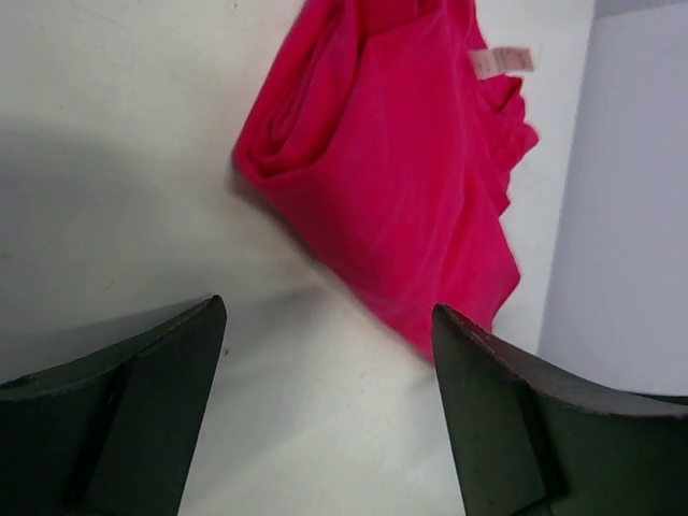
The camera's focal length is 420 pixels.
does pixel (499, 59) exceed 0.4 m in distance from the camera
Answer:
No
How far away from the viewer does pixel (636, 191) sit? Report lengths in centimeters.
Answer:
63.3
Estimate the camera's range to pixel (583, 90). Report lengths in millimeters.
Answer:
674
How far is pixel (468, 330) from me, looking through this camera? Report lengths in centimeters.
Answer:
11.3
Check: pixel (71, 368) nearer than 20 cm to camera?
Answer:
Yes
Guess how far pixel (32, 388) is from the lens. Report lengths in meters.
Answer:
0.070
